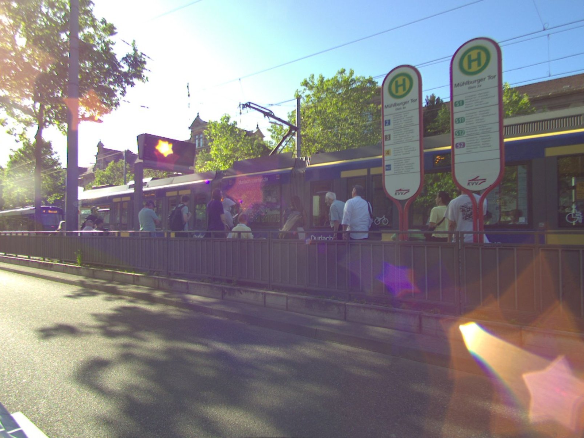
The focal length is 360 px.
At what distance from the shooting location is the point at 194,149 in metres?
10.4

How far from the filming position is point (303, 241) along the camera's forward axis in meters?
5.50

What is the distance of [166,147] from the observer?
9.80 m

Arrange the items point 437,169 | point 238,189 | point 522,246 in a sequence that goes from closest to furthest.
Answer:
point 522,246 < point 437,169 < point 238,189

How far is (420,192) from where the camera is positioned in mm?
4717

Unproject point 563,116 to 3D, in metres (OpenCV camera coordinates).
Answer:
(5.00, -1.84, 6.97)

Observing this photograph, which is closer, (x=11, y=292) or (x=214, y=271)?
(x=214, y=271)

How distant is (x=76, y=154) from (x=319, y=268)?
32.6 ft

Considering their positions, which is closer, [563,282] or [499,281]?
[563,282]

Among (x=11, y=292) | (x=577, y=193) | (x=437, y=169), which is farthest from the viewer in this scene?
(x=11, y=292)

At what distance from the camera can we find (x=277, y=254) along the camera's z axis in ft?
19.0

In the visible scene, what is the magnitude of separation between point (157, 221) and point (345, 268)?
517cm

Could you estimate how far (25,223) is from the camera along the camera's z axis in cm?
3209

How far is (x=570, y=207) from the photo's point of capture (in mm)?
6737

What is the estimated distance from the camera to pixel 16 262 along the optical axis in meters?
12.9

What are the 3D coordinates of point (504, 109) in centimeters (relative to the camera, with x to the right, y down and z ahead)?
(233, -118, 413)

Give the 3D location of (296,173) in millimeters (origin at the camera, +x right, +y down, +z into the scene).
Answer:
(108, -1259, 10315)

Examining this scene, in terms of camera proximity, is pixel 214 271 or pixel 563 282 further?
pixel 214 271

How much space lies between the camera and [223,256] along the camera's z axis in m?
6.57

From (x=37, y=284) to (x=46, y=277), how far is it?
344 millimetres

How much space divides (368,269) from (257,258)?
196cm

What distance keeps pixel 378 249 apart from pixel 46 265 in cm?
1098

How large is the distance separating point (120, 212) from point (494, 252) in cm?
1557
